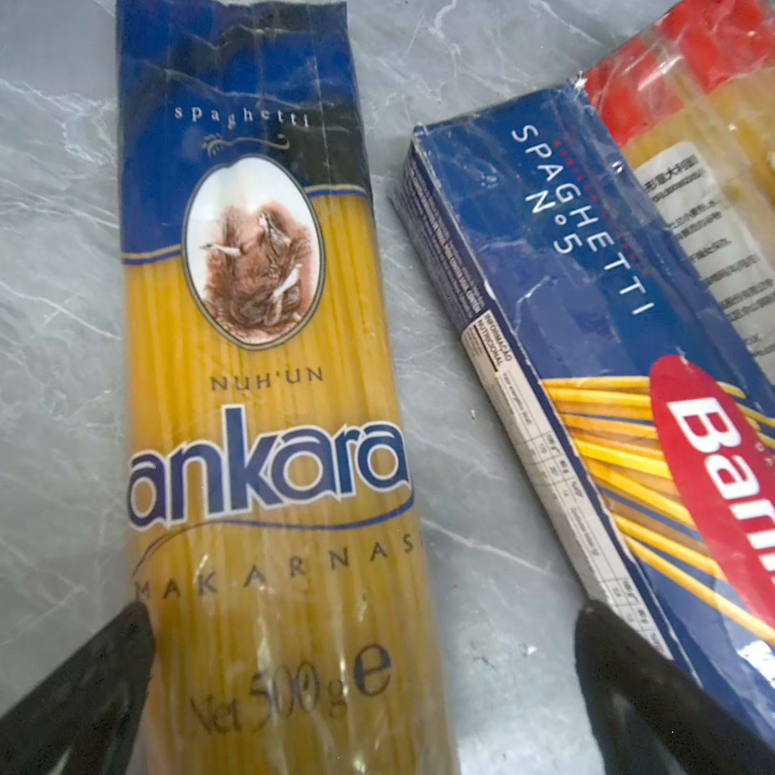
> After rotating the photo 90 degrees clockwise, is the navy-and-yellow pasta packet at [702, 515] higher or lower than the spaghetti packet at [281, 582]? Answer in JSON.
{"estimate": "lower"}
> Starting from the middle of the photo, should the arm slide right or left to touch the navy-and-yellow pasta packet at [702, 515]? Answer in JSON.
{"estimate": "right"}
